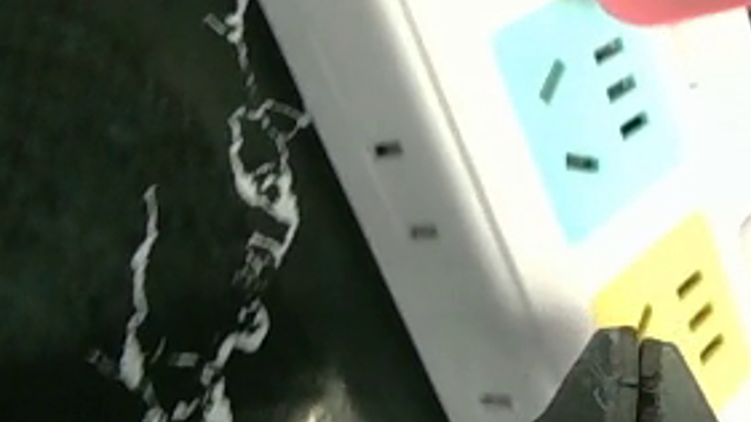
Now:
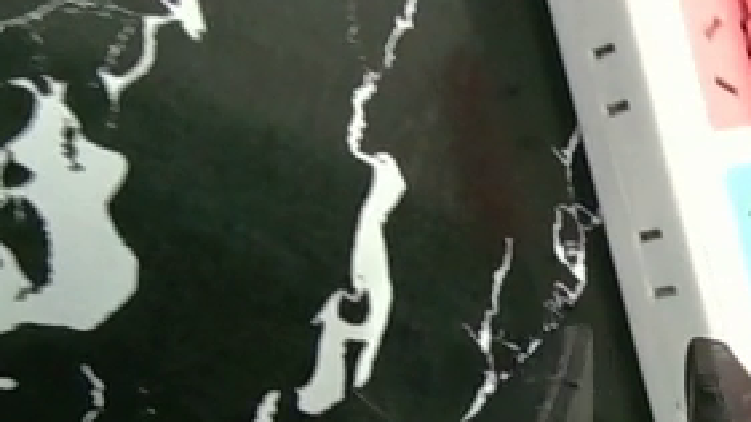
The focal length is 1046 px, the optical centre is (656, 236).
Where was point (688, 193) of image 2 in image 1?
[436, 84]
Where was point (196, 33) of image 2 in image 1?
out of view
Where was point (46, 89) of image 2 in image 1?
out of view
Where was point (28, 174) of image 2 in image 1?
out of view
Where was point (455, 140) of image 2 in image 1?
[7, 41]
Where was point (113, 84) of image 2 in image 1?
out of view
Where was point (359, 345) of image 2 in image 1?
out of view
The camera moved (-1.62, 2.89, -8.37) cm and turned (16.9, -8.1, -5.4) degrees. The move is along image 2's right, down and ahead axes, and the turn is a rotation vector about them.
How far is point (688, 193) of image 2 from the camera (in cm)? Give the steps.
In image 1: (436, 84)
Lens distortion: small
With the camera's turn undone = (436, 84) rotated by (-16.9, 8.1, 5.4) degrees = (588, 382)
Parallax in y = 382 − 193 = 189 px
Pixels from centre = 382 − 236 = 146 px
Depth = (focal length × move down − pixels from centre × move ahead) / parallax = (1046 × 2.89 − 146 × (-8.37)) / 189 = (3022.94 − (-1222.02)) / 189 = 4244.96 / 189 = 22.5 cm
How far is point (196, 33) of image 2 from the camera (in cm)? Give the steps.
In image 1: out of view, so can't triangulate
Depth by eye ≈ 18.3 cm
